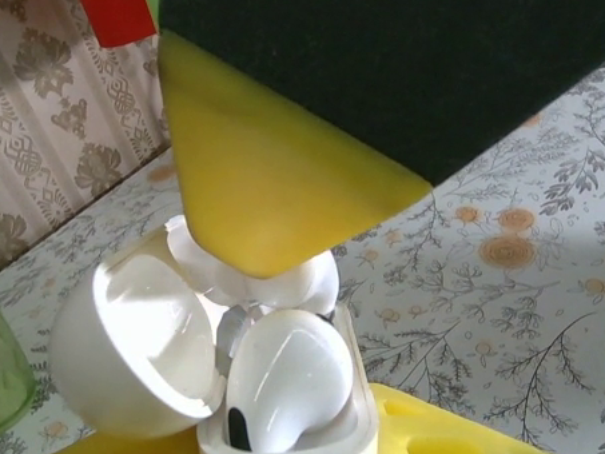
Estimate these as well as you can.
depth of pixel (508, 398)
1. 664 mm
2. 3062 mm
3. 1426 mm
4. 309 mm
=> 4
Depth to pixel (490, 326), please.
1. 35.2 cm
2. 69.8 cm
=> 1
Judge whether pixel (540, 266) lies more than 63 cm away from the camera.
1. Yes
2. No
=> 2
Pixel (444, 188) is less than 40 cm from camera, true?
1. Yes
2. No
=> 2
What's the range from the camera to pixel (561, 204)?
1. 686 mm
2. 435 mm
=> 2
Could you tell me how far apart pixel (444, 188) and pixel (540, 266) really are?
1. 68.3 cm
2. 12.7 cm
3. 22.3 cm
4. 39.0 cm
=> 2
